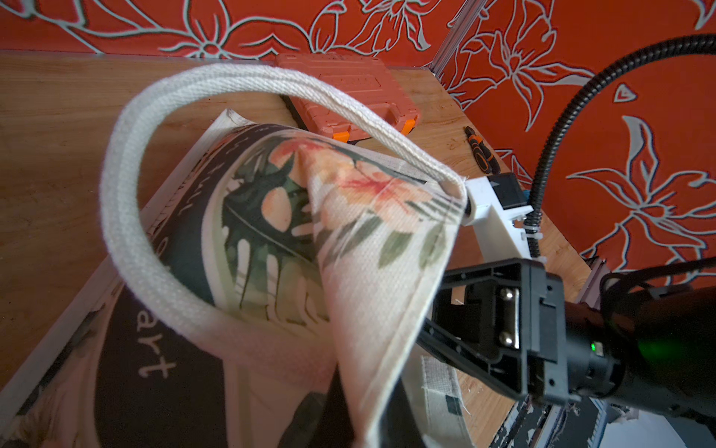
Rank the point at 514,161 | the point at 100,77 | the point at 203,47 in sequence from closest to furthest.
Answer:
the point at 100,77 → the point at 203,47 → the point at 514,161

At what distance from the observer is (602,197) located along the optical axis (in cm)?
64.4

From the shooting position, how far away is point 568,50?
61.4 centimetres

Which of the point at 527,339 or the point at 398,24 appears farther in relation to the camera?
the point at 398,24

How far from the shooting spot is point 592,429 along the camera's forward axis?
402 mm

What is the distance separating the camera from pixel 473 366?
15.5 centimetres

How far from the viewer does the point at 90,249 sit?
0.864 ft

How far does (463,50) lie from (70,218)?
975 mm

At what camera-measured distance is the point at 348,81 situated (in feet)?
1.622

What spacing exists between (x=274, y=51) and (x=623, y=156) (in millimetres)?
833

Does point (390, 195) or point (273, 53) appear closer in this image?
point (390, 195)

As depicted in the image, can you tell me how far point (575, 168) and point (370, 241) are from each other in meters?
0.821

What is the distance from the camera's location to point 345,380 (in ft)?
0.223

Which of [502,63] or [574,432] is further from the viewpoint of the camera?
[502,63]

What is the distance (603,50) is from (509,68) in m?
0.201

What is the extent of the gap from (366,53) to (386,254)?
2.395ft

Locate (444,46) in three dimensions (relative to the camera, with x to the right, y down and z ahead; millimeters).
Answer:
(269, -522, 824)

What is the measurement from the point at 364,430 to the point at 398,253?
0.046 metres

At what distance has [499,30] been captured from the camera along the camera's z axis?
28.07 inches

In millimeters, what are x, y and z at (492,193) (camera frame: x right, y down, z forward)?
(107, -18, 206)

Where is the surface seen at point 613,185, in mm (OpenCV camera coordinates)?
(623, -71, 620)

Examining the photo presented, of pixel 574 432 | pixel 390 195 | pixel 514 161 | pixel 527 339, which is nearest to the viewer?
pixel 390 195

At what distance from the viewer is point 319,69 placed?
480 mm
